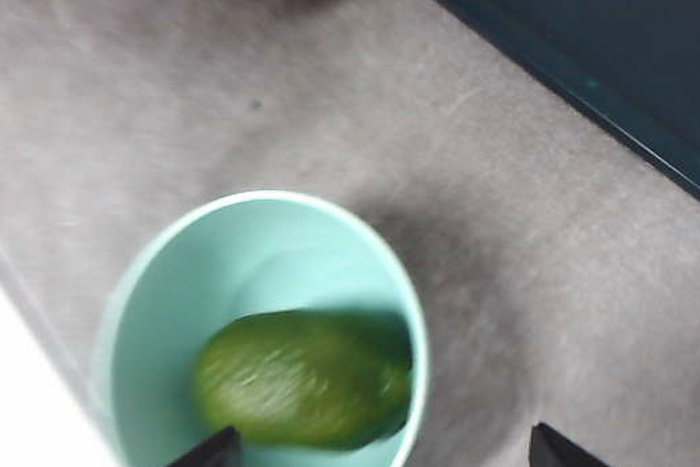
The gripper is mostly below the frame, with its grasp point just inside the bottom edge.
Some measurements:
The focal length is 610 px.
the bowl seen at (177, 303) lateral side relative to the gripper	left
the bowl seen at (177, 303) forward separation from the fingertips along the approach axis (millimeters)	110
